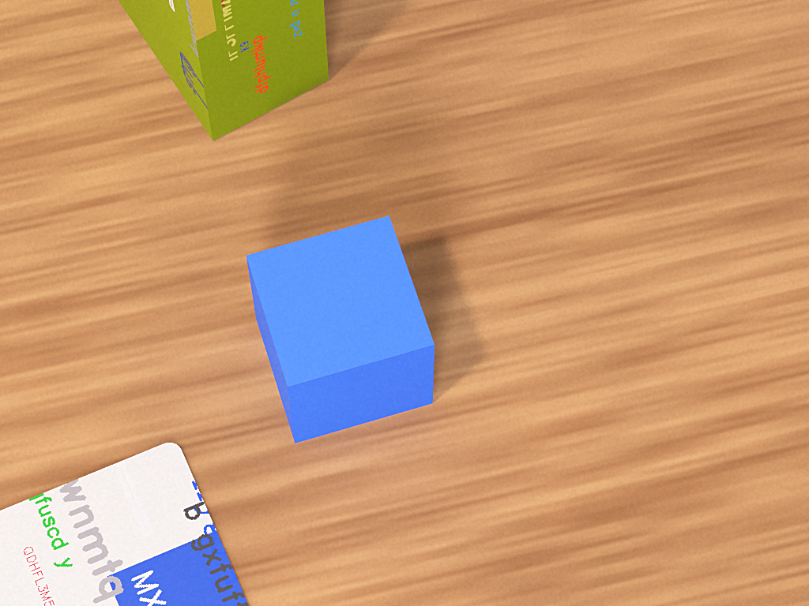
Q: Is the cube at pixel x=342, y=328 less than 870 mm away from where the picture was taken? Yes or no?
A: Yes
Q: Check: the point at x=783, y=18 nearer than 400 mm to camera? Yes or no?
A: No
Q: I need to know: is the point at x=304, y=426 over 320 mm from the camera? Yes or no?
A: Yes
Q: How much distance separates the camera from the point at x=494, y=514? Roughly is fine.
A: 490 mm or so.
Q: From the viewpoint of this shot, is the point at x=351, y=396 under 1200 mm away? Yes or no?
A: Yes
Q: Give the depth of the point at x=65, y=132 relative to the camera. Roughly is fine.
A: 535 mm, roughly.
